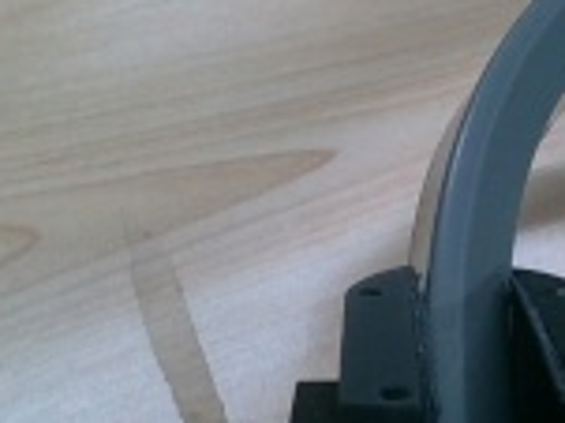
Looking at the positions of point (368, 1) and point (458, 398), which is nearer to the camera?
point (458, 398)

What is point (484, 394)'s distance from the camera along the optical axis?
0.090m

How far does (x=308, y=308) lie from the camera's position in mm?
188

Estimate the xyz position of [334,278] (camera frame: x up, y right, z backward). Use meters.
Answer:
(-0.016, 0.013, -0.192)

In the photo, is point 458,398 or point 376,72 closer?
point 458,398

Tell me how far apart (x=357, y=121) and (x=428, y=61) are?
0.030 metres

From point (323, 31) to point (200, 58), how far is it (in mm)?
35

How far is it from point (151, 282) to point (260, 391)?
0.112 ft

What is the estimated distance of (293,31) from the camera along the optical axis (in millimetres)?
223

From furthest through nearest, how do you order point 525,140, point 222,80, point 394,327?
point 222,80 > point 525,140 > point 394,327

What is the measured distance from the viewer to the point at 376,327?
8.8 cm

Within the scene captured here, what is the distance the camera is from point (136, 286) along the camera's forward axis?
18.4 cm

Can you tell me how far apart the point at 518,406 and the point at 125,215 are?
12.1 centimetres

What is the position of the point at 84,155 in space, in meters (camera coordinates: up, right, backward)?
(0.012, -0.045, -0.197)

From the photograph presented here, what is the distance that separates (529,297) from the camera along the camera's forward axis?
0.300 feet

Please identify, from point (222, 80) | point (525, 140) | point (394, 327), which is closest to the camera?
point (394, 327)

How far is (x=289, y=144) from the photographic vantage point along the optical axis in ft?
0.679

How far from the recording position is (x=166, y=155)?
200 millimetres

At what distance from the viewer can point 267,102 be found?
0.694ft

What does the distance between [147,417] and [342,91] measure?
0.097m

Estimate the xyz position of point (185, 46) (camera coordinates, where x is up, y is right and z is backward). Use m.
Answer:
(0.041, -0.023, -0.215)

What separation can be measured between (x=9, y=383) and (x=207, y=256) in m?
0.049
